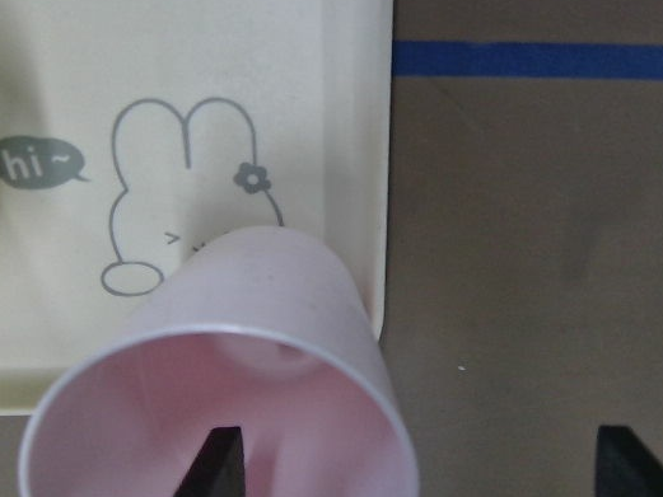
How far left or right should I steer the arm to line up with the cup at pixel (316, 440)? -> Left by 1.2 in.
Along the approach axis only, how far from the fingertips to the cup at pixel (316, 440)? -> 0.3 in.
